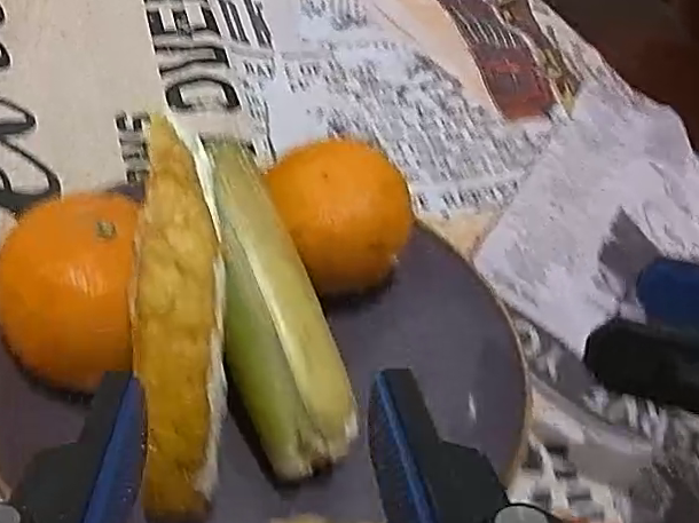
Give the pixel coordinates of a dark round plate. -> (444, 355)
Is a bumpy yellow fruit wedge visible? (Y/N) -> Y
